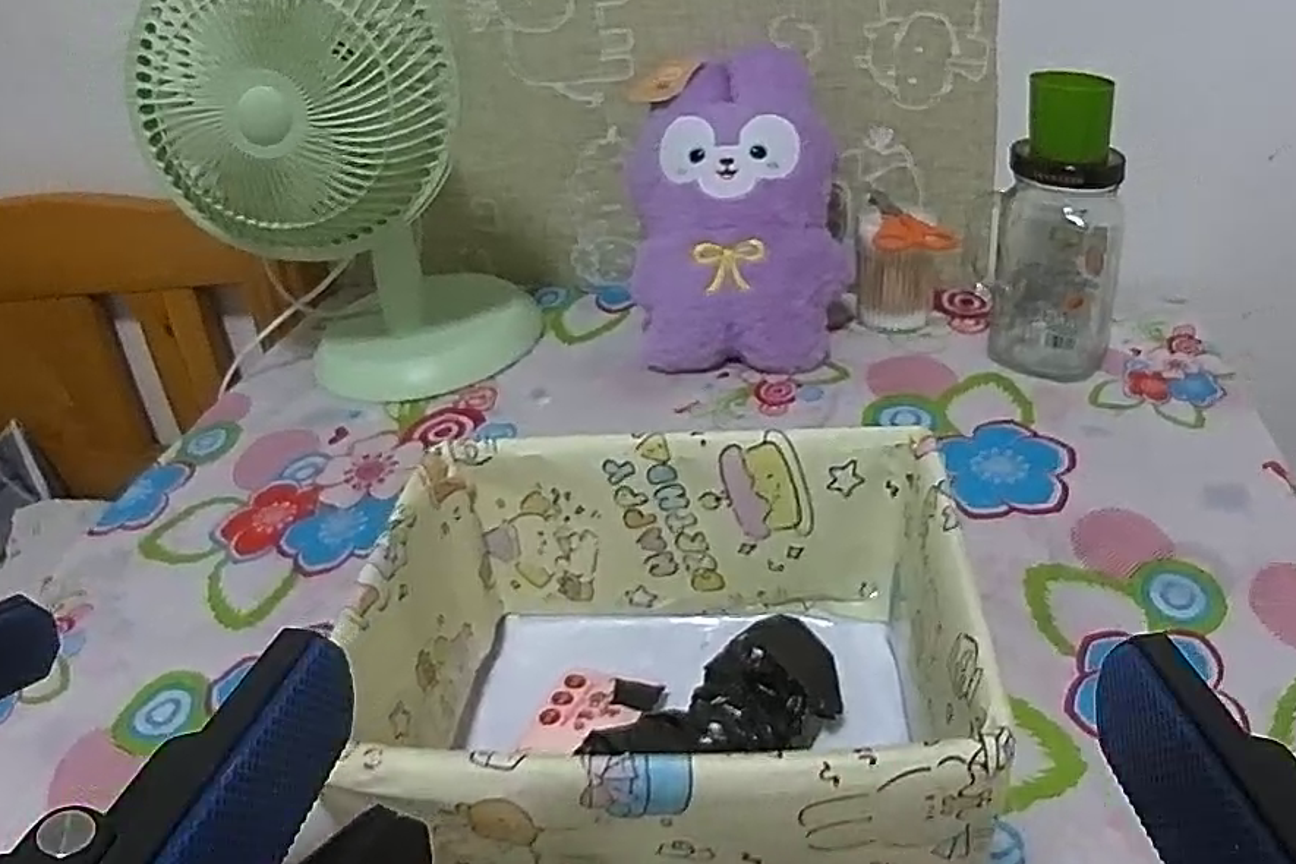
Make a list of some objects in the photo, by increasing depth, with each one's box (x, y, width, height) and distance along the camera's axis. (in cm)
1. pink card: [517, 669, 123, 84]; 33.0 cm
2. green plastic cup: [1029, 70, 87, 97]; 47.7 cm
3. glass jar: [987, 142, 138, 240]; 51.0 cm
4. purple plush toy: [627, 45, 227, 328]; 56.3 cm

